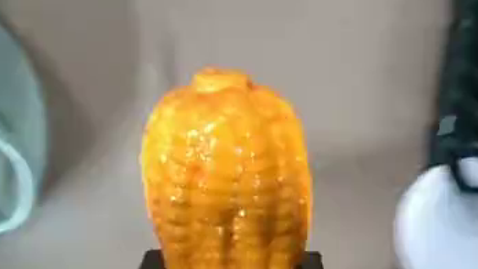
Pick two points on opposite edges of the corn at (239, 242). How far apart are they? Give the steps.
Real size ≈ 3.6 cm
Edge pixels: (160, 242), (305, 242)
Apparent size = 305 − 160 = 145 px
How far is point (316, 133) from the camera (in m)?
0.448
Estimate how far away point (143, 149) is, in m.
0.135
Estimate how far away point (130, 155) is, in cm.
46.1
